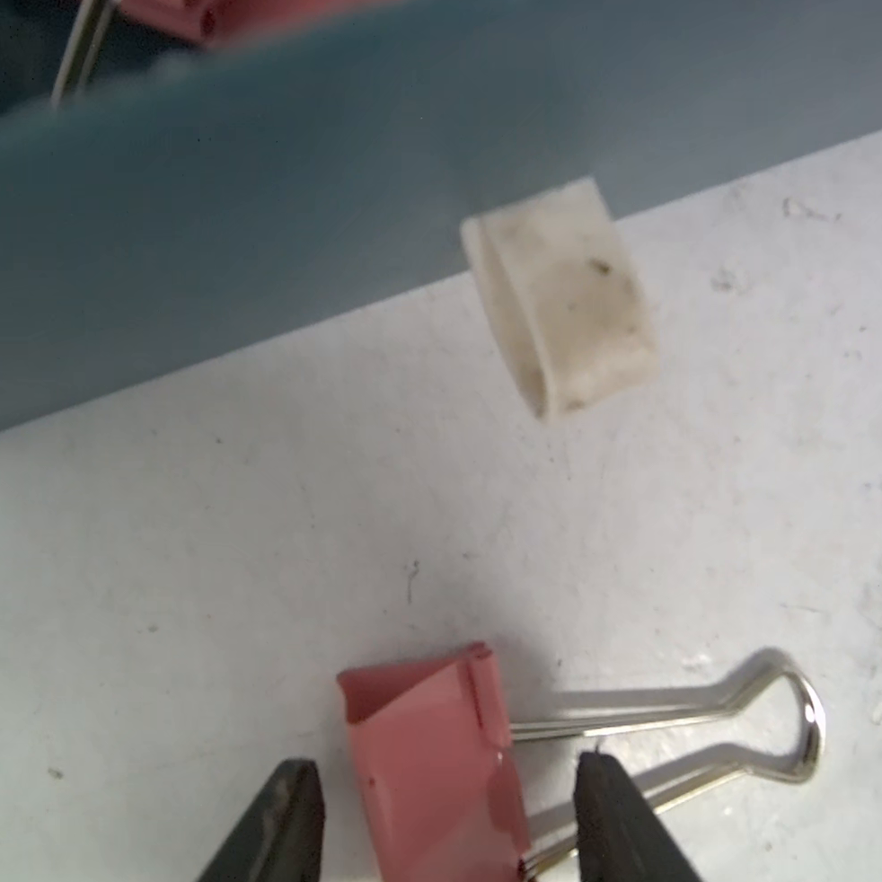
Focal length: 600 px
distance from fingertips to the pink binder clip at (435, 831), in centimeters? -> Approx. 0.7 centimeters
